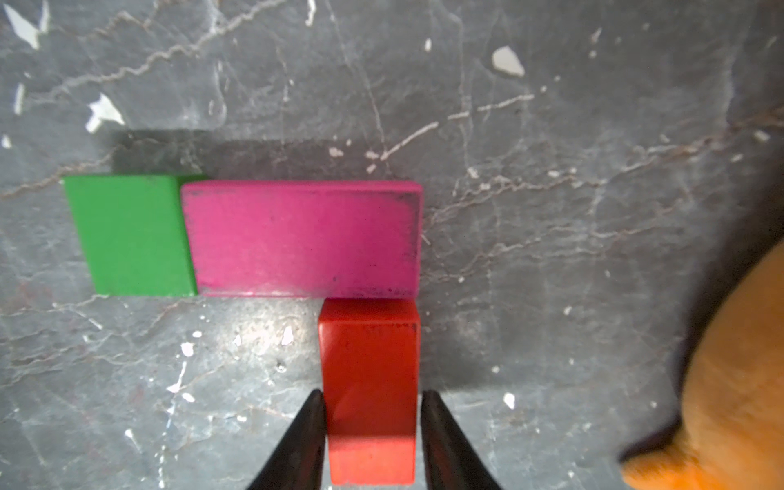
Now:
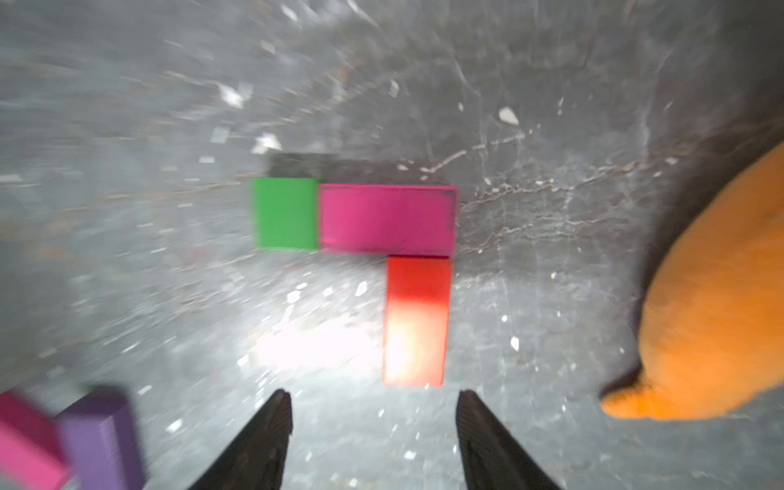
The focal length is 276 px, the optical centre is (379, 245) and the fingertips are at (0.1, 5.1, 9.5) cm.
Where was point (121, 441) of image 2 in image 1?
out of view
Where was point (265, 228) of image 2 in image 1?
[97, 266]
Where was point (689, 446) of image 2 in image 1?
out of view
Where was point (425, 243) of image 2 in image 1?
[373, 280]
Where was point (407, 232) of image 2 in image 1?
[342, 263]
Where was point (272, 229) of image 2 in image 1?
[111, 265]
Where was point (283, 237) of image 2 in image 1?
[134, 277]
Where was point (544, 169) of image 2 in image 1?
[563, 152]
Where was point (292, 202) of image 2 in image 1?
[142, 217]
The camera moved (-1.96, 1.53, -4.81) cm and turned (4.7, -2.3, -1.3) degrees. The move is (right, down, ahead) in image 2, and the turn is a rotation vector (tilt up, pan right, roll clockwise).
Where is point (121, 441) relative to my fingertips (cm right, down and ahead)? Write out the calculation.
In image 1: out of view, so can't triangulate
Estimated depth ≈ 16.1 cm
Right of the camera ≈ -15.1 cm
Down from the camera ≈ 10.8 cm
From the fingertips = (right, down, depth) - fingertips = (-15.1, 10.8, 16.1) - (0.1, 5.1, 9.5) = (-15.2, 5.7, 6.6) cm
Between the fingers? no
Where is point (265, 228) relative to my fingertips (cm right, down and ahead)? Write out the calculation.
In image 1: (97, 266)
Lens distortion: small
With the camera's turn undone = (97, 266) rotated by (-4.7, 2.3, 1.3) degrees = (116, 282)
Shift in x = 116 - 265 = -149 px
Pixels from centre = 116 - 379 = -263 px
Depth = (focal length * move right - pixels from centre * move ahead) / shift = (276 * (-1.96) - (-263) * (-4.81)) / (-149) = (-540.96 - 1265.03) / (-149) = -1805.99 / (-149) = 12.1 cm
Right of the camera = (x - centre x) * depth / focal length = (265 - 379) * 12.1 / 276 = -5.0 cm
Down from the camera = (y - centre y) * depth / focal length = (228 - 245) * 12.1 / 276 = -0.7 cm
From the fingertips = (right, down, depth) - fingertips = (-5.0, -0.7, 12.1) - (0.1, 5.1, 9.5) = (-5.1, -5.8, 2.6) cm
Between the fingers? no
